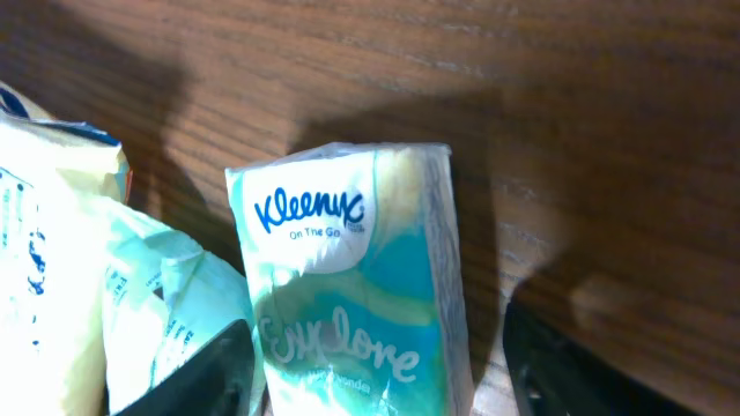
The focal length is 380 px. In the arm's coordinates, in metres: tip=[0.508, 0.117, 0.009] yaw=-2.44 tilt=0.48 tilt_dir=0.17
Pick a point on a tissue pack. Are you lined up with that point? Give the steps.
Tissue pack: at (359, 277)
Going straight down, the gripper lands at: (365, 343)
Error right in the picture ≈ 0.004 m
Error up in the picture ≈ 0.023 m
Picture right, in the arm's axes = (cos(yaw), sin(yaw)) = (cos(-2.44), sin(-2.44)) = (-0.764, -0.645)
Picture up, in the arm's axes = (-sin(yaw), cos(yaw)) = (0.645, -0.764)
Move = error right · picture right + error up · picture up = 0.004 · (-0.764, -0.645) + 0.023 · (0.645, -0.764) = (0.012, -0.020) m
New position = tip + move = (0.508, 0.117) + (0.012, -0.020) = (0.520, 0.097) m
Distance to move = √(0.012² + (-0.020)²) = 0.023 m
Lined up (within 0.02 m)? 0.023 ≥ 0.02, so no
